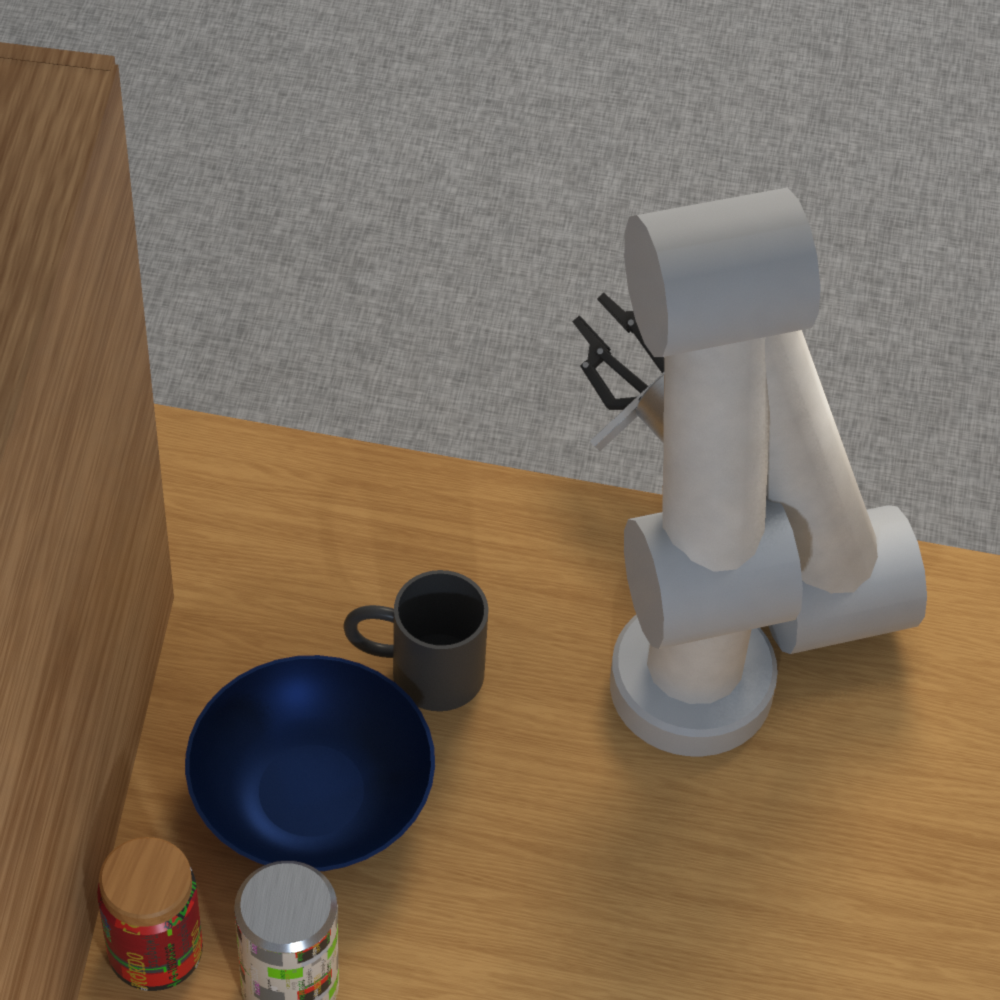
How far would I have to move to get from the bowl at <310, 762> to the point at <29, 344> in a straight line in centimeters?
57

Along the viewing direction, how far away is the jar at <150, 914> in centimeters?
179

From the mug at <432, 638>, how far is the jar at <150, 914> in centimeters?
35

